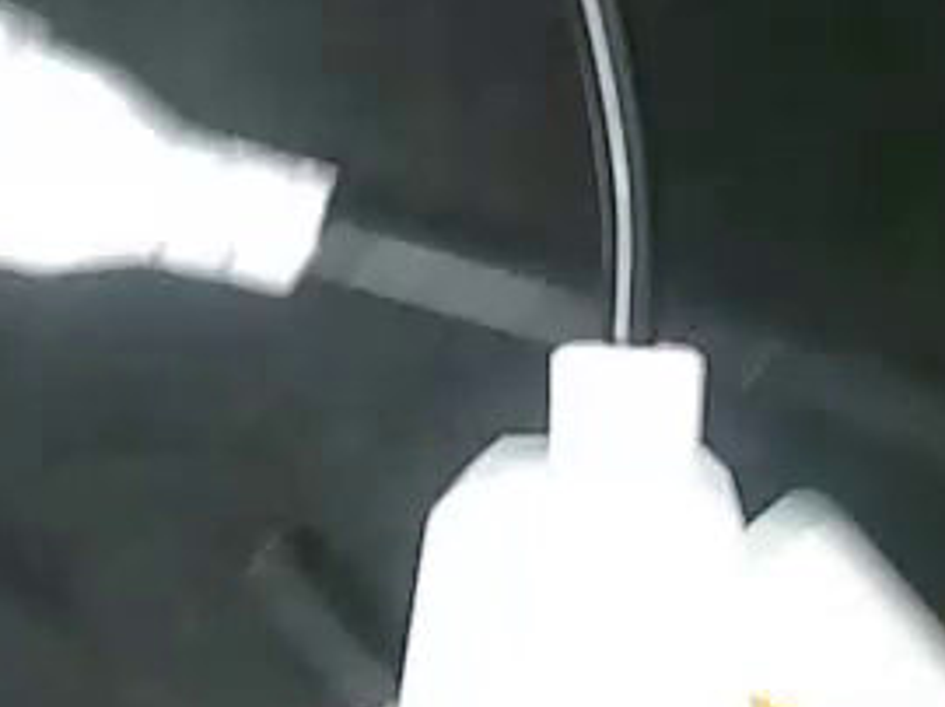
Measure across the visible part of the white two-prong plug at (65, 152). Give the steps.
Physical size ≈ 2.4 cm
Edge pixels: (59, 274), (72, 46)
Size in pixels = sqrt((72 - 59)^2 + (274 - 46)^2) = 228 px
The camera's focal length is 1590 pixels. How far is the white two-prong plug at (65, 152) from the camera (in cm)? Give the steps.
Distance from the camera = focal length * physical size / size in pixels = 1590 * 2.4 / 228 = 16.7 cm
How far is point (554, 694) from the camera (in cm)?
11.5
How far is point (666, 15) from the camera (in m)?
0.166
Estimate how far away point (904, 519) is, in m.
0.179
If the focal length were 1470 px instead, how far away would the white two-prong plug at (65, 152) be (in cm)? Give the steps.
Distance from the camera = focal length * physical size / size in pixels = 1470 * 2.4 / 228 = 15.5 cm
